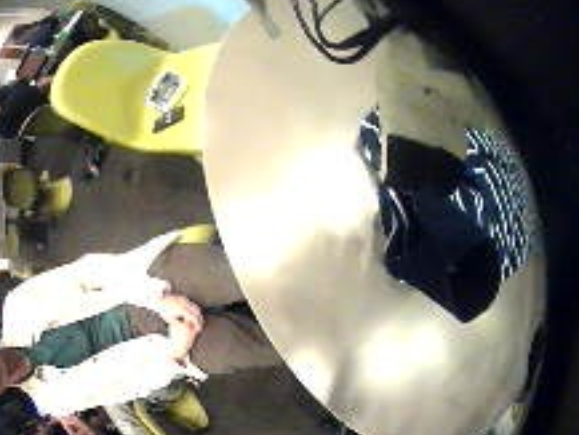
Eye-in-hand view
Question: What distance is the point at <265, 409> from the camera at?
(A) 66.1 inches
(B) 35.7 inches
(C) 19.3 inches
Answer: (B)

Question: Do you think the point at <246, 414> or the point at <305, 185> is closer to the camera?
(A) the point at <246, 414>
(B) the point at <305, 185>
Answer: (B)

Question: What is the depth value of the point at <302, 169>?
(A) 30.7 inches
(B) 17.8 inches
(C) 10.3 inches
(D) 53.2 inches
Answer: (C)

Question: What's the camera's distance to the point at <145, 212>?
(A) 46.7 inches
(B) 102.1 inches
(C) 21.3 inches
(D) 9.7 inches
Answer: (A)

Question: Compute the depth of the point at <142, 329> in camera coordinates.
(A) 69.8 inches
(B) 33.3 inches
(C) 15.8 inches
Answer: (C)

